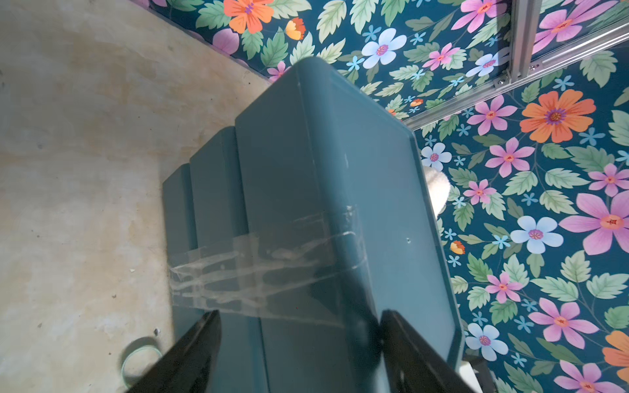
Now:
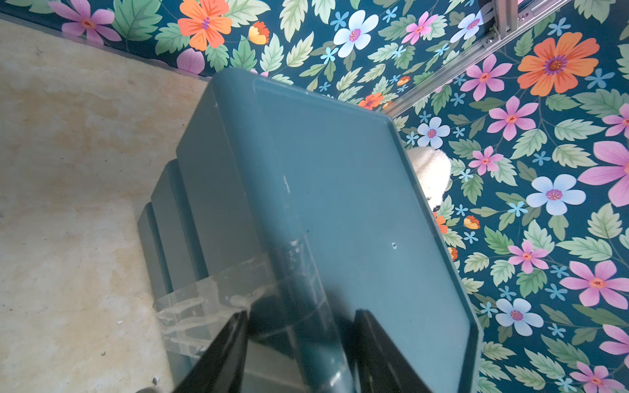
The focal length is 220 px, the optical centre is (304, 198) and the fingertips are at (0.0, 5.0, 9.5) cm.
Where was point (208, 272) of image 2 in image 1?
[249, 229]
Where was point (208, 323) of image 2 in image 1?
[239, 275]
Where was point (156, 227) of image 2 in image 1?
[190, 186]
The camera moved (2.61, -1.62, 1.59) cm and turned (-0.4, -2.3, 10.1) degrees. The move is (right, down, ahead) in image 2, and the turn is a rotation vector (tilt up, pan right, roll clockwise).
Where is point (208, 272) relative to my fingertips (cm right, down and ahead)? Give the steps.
Same point in image 1: (249, 229)
Lens distortion: small
Corrected for the turn = (249, 229) rotated by (0.4, 2.3, -10.1) degrees = (264, 235)
Shift in x = 264 − 208 = 56 px
Pixels from centre = 264 − 304 = -40 px
Depth = (focal length × move right − pixels from centre × move ahead) ÷ shift = (220 × 2.61 − (-40) × 1.59) ÷ 56 = (574.2 − (-63.6)) ÷ 56 = 637.8 ÷ 56 = 11.4 cm
Right of the camera ≈ -5.0 cm
Down from the camera ≈ 3.6 cm
From the fingertips = (right, down, depth) − fingertips = (-5.0, 3.6, 11.4) − (0.0, 5.0, 9.5) = (-5.0, -1.4, 1.9) cm
Between the fingers? no
